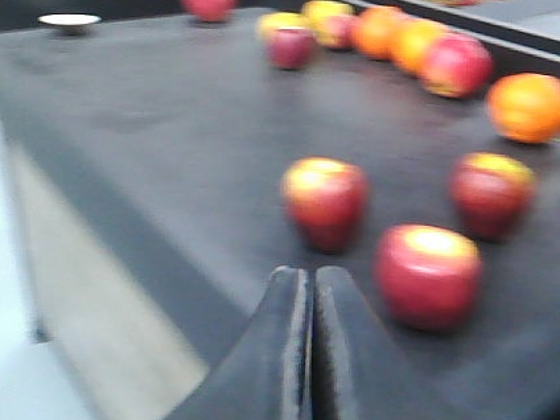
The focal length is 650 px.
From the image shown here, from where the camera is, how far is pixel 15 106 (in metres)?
0.809

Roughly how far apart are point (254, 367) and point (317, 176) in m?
0.499

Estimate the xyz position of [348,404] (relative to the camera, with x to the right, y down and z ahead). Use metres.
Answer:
(0.008, 0.022, 0.078)

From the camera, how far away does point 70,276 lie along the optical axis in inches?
43.15

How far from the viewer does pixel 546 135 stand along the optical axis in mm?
824

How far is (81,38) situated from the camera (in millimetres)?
1217

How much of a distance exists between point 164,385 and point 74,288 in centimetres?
33.7

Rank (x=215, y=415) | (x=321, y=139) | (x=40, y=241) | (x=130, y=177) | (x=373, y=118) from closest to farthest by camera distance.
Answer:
(x=215, y=415)
(x=130, y=177)
(x=321, y=139)
(x=373, y=118)
(x=40, y=241)

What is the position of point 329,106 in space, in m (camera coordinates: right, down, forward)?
(0.073, -0.153, 0.957)

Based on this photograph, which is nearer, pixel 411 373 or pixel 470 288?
pixel 411 373

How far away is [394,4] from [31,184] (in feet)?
2.586

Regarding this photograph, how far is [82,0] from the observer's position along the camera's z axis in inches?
51.62

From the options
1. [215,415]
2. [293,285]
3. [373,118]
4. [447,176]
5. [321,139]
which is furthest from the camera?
[373,118]

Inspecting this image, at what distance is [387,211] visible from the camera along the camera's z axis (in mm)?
682

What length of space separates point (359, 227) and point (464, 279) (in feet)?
0.593

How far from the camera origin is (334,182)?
1.883ft

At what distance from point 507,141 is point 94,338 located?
2.272 feet

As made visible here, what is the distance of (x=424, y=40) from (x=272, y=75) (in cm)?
25.6

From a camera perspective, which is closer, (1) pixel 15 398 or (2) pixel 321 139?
(2) pixel 321 139

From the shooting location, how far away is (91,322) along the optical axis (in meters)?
1.048

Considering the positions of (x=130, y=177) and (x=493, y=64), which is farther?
(x=493, y=64)

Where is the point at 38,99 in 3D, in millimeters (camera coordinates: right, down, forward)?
(-277, -128, 762)

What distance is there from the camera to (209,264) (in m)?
0.472
